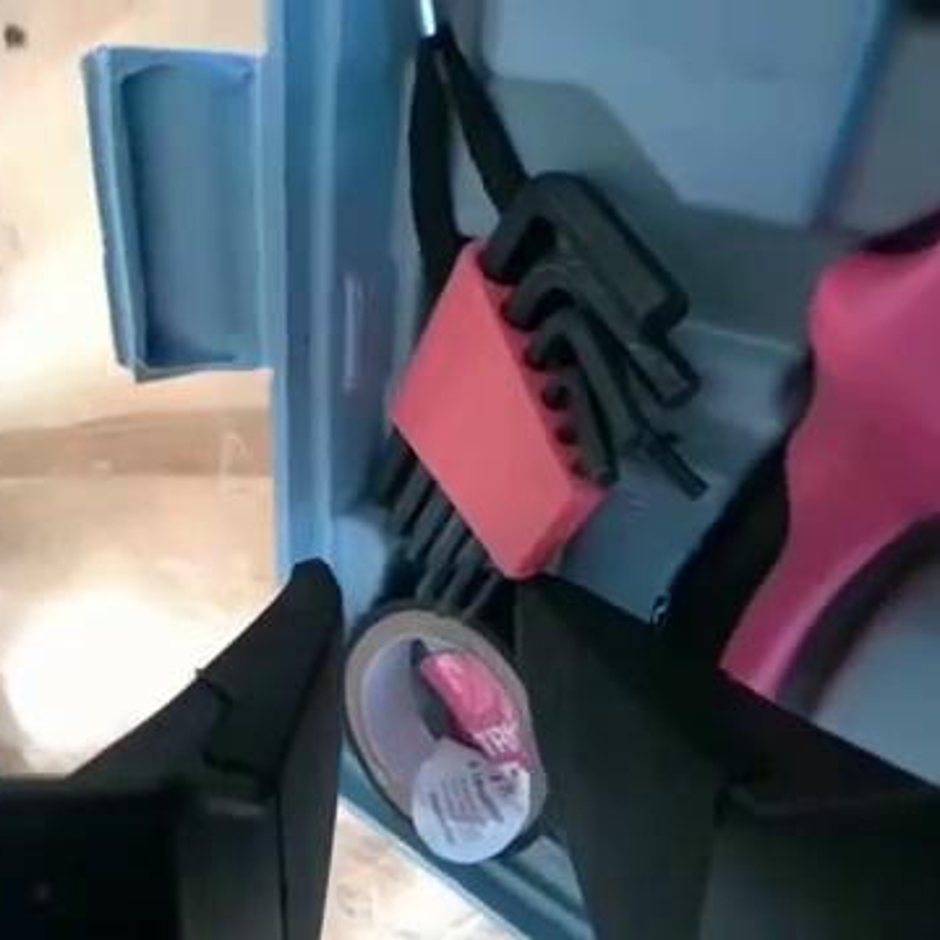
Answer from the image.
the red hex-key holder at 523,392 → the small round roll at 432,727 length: 6.1 cm
